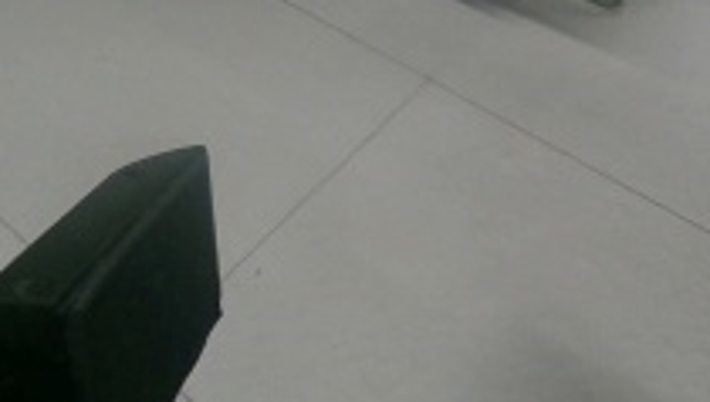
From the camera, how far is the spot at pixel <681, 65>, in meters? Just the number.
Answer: 0.179
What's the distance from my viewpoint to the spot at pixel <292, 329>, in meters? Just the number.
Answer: 0.156
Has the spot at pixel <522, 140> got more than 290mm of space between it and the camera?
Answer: no
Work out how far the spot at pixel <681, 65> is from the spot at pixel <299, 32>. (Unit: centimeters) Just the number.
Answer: 10.3
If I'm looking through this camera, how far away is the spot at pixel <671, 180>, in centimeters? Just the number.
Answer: 16.2
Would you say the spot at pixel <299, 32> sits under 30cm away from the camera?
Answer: yes
